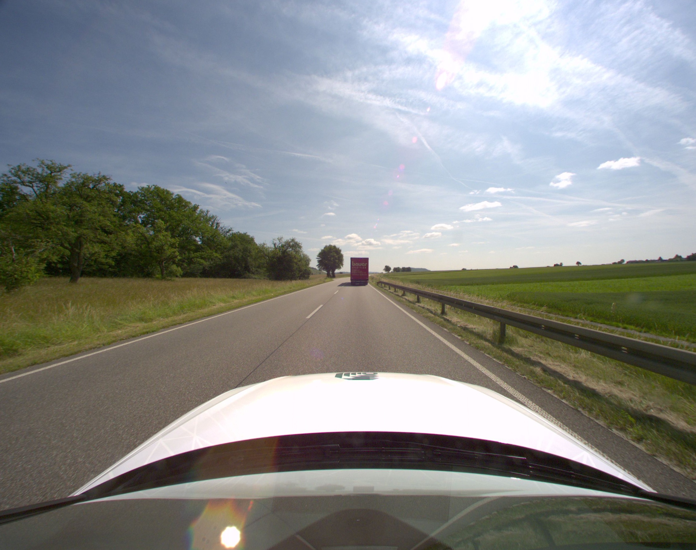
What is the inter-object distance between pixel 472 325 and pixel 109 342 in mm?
9244

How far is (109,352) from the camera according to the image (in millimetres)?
5517

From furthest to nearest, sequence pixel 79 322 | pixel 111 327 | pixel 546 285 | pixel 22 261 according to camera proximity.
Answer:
pixel 546 285
pixel 22 261
pixel 111 327
pixel 79 322

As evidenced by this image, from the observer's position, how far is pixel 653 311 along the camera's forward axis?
571 inches

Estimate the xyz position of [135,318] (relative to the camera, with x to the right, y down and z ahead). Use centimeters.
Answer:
(-813, 166, 971)

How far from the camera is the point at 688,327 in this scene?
1185 centimetres

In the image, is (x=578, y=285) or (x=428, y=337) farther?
(x=578, y=285)

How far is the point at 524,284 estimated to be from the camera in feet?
143

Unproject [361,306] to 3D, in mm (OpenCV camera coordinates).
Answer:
(411, 1571, 12455)

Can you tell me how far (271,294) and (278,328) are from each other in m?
13.9

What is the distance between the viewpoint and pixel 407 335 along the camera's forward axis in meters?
6.45

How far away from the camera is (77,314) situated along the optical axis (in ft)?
30.3

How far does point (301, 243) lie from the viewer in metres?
47.8

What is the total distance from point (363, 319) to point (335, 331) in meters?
1.97

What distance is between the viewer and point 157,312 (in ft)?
34.8

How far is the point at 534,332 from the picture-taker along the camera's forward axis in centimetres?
458

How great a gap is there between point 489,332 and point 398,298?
31.5 feet

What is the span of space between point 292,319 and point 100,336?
17.1 feet

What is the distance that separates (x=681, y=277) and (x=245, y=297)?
62.5 m

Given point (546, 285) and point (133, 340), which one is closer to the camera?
point (133, 340)

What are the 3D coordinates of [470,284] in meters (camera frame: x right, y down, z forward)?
(21.04, 1.90, 46.43)

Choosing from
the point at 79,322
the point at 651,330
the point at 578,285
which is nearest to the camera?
the point at 79,322

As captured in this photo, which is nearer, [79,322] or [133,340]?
[133,340]
